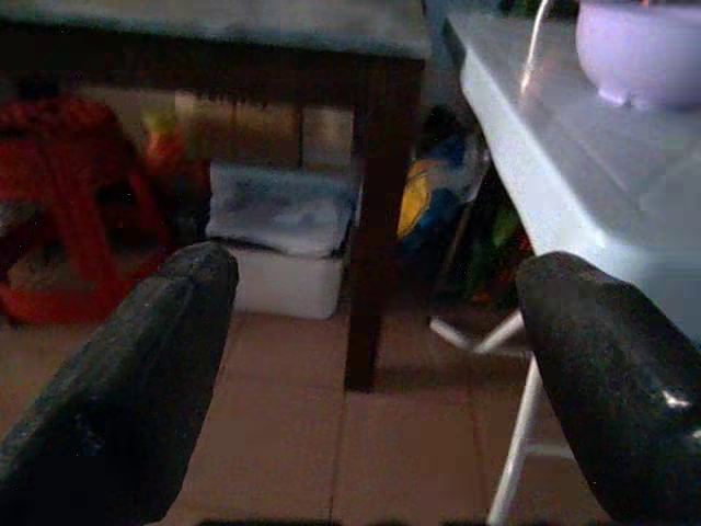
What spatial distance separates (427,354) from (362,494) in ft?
1.144

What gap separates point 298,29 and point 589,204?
0.396 m

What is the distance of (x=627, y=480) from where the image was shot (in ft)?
0.213

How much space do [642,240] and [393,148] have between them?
0.408 meters

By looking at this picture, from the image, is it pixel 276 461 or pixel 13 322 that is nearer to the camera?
pixel 276 461

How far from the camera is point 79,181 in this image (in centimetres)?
83.4

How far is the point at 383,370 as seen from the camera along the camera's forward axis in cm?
98.1

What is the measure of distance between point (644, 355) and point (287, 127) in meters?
1.060

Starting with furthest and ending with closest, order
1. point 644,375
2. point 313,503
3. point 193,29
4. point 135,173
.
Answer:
1. point 135,173
2. point 313,503
3. point 193,29
4. point 644,375

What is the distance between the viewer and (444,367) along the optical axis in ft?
3.271

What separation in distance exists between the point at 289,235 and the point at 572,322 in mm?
878

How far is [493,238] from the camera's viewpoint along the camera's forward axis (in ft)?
3.295

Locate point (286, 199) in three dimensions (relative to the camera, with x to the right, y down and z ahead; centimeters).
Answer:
(-15.2, -13.5, 103.1)

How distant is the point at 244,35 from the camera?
1.617 feet

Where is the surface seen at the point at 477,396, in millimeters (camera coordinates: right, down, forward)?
(269, 297, 947)

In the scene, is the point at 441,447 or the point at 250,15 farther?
the point at 441,447

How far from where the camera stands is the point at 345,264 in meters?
1.009

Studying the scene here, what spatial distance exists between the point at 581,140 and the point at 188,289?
28.1 centimetres

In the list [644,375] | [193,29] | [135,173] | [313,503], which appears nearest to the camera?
[644,375]

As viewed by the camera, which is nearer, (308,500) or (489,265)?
(308,500)

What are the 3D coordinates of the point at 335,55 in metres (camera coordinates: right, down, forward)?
(-0.018, -0.233, 0.507)

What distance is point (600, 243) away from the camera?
0.641ft

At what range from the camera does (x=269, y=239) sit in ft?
3.048
